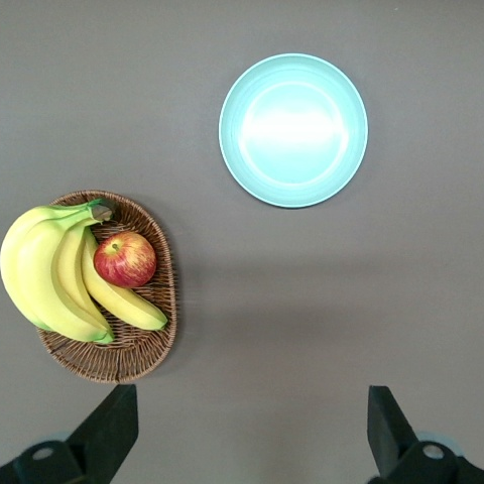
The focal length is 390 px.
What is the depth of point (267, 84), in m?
0.519
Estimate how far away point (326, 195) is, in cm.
53.6
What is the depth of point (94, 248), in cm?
52.5
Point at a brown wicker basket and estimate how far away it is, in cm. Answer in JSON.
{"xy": [137, 350], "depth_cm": 57.7}
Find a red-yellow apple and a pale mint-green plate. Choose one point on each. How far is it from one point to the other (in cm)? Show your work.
Red-yellow apple: pixel (124, 257), depth: about 49.6 cm
Pale mint-green plate: pixel (293, 118), depth: about 52.9 cm
Gap across the image: about 28.7 cm
Depth gap = 52.9 - 49.6 = 3.3 cm
Total distance = sqrt(gap across the image^2 + depth gap^2) = sqrt(28.7^2 + 3.3^2) = 28.9 cm
